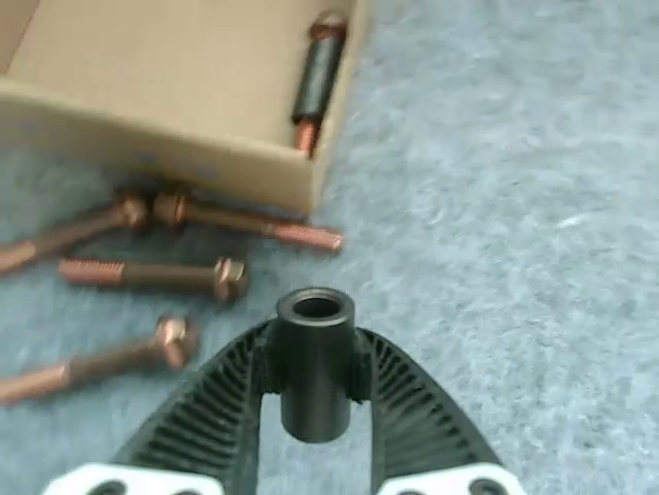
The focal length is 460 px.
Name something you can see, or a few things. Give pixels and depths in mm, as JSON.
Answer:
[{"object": "black sleeve", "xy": [315, 376], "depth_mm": 105}]

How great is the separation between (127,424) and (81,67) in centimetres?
15.2

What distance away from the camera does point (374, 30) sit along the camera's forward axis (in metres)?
0.213

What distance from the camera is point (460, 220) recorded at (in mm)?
193

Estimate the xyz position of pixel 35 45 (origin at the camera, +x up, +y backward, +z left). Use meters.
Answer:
(0.090, -0.206, 0.136)

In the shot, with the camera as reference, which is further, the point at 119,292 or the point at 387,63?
the point at 387,63

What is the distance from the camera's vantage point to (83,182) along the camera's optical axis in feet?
0.641

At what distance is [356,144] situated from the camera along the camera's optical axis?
0.657 feet

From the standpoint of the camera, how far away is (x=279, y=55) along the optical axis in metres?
0.207

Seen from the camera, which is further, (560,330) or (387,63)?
(387,63)

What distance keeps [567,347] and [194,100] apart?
0.603 feet

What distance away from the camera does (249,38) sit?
0.685 ft

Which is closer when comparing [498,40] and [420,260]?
[420,260]

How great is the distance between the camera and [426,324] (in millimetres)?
182

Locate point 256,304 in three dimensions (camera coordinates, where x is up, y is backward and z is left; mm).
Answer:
(-23, -184, 34)

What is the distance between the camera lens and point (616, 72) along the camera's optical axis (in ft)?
0.687

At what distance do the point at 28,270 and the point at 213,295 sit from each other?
0.075 m

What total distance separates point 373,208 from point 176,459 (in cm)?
13.3
